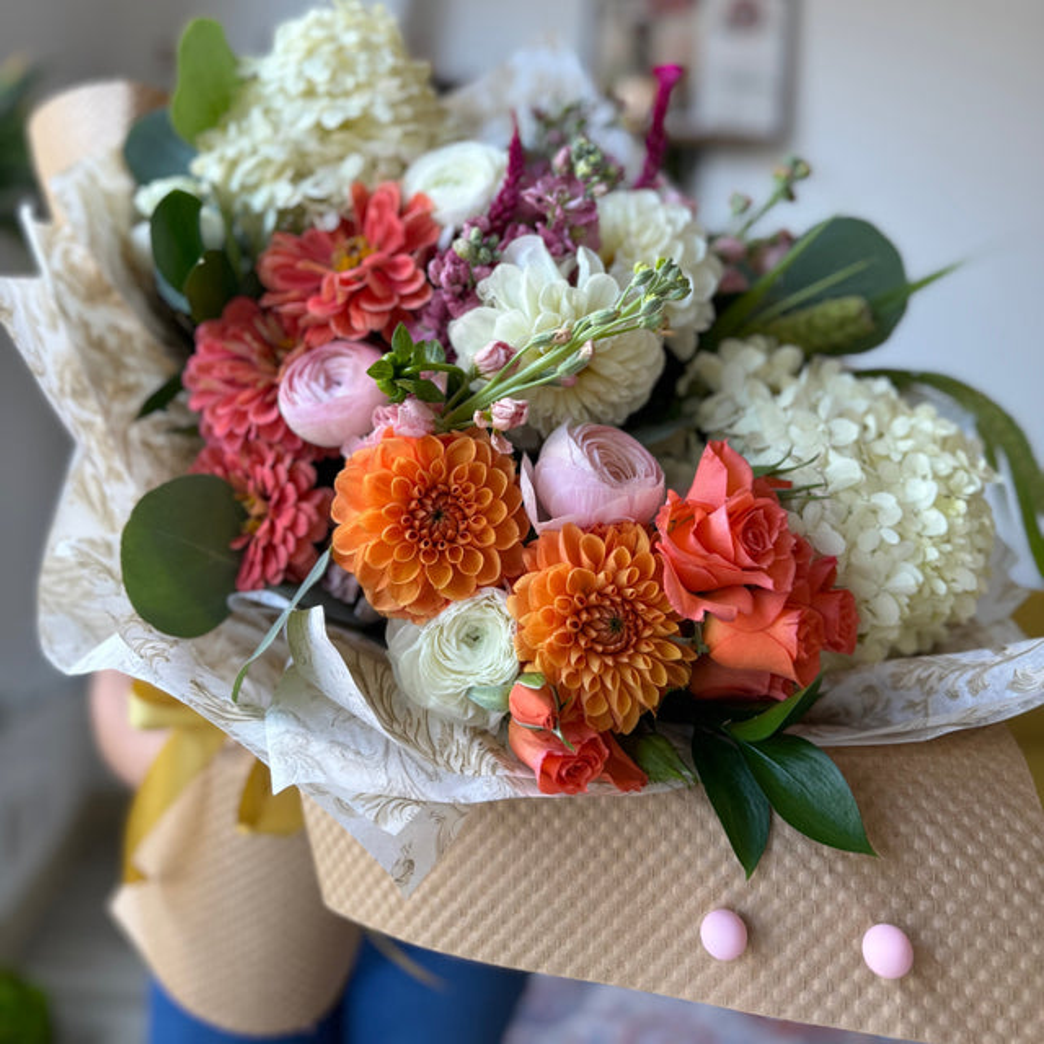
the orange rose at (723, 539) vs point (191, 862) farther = point (191, 862)
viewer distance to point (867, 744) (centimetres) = 76
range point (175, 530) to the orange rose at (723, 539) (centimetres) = 30
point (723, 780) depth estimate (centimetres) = 72
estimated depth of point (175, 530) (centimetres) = 77
